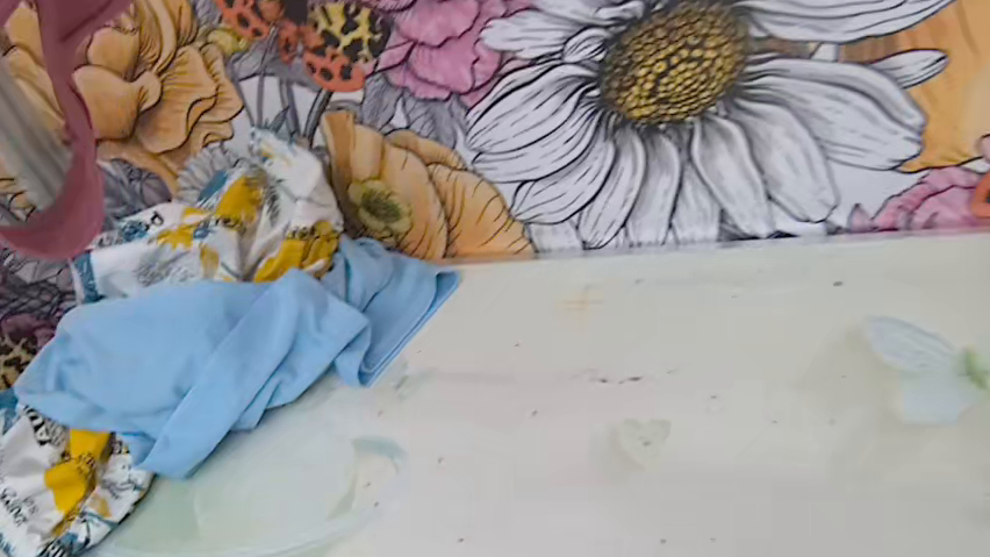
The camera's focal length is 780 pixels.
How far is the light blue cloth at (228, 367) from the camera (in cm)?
61.7
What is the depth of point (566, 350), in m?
0.562
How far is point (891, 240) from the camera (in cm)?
53.2
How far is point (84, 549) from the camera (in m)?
0.581
